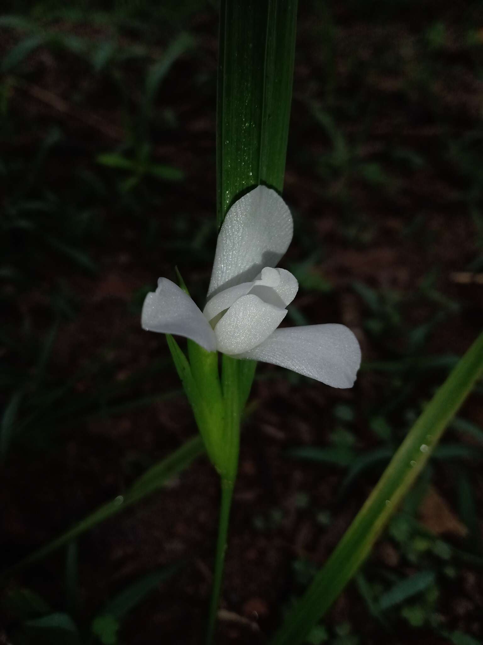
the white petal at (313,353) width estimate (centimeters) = 0.7
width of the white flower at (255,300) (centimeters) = 2.4
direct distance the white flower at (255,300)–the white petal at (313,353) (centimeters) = 1.0
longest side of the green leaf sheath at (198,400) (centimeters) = 1.9
